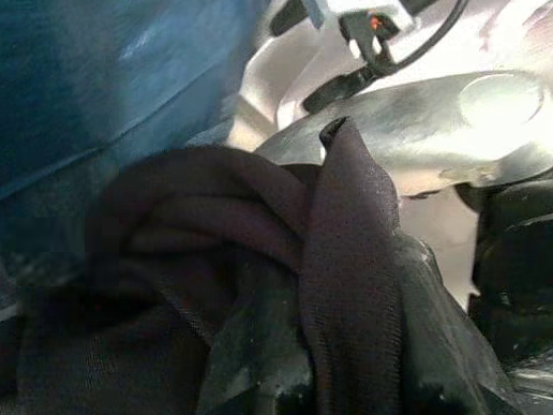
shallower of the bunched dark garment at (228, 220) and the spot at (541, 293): bunched dark garment at (228, 220)
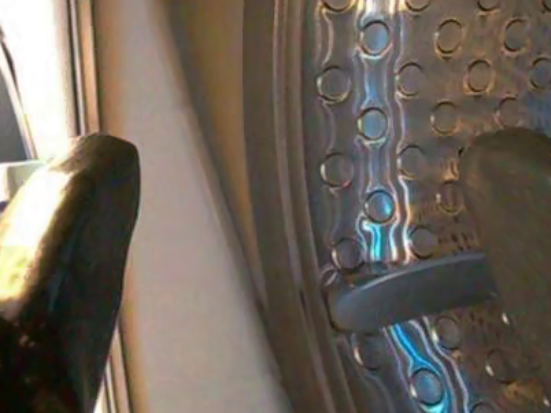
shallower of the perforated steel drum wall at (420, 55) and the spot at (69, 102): spot at (69, 102)
